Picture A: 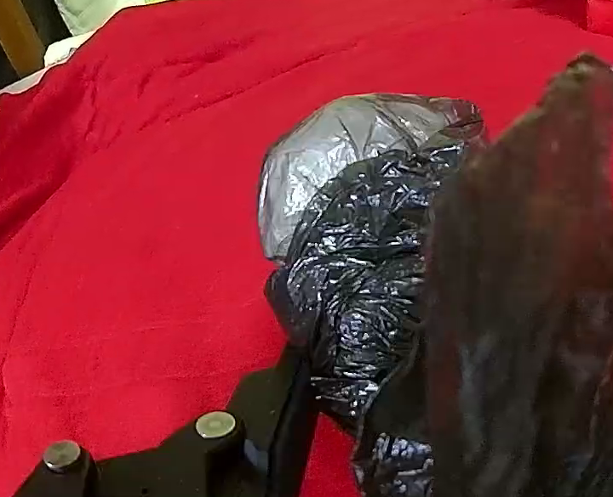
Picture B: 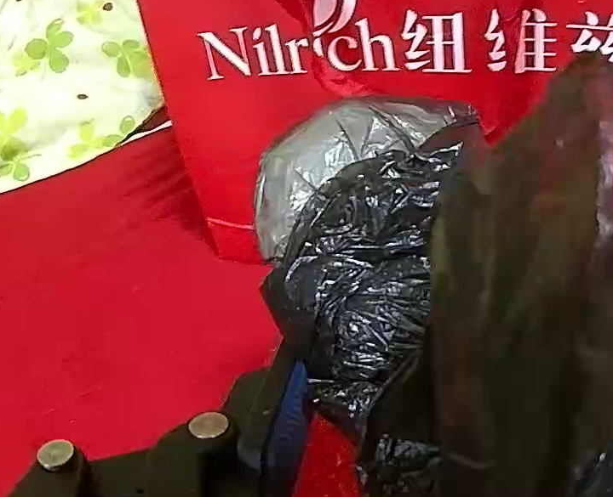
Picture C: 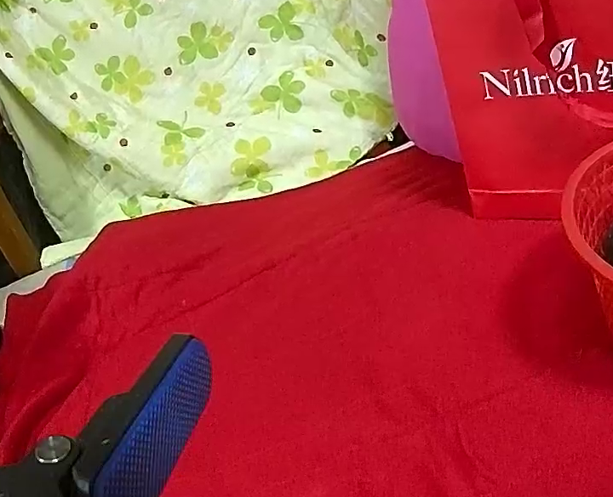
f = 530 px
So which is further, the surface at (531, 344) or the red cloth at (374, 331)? the red cloth at (374, 331)
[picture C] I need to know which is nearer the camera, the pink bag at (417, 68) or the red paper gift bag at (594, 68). the red paper gift bag
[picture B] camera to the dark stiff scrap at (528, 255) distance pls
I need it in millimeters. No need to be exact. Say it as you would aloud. sixty-one millimetres
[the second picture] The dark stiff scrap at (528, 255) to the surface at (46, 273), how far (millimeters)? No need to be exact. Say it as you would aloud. five hundred fifty-three millimetres
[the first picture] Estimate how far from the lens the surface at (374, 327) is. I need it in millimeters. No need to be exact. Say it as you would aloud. ninety-two millimetres
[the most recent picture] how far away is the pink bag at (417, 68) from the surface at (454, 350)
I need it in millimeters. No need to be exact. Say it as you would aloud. four hundred sixty-four millimetres
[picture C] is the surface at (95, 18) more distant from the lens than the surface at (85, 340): yes
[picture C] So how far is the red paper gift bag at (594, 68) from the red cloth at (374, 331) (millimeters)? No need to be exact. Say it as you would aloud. three hundred seventy-two millimetres
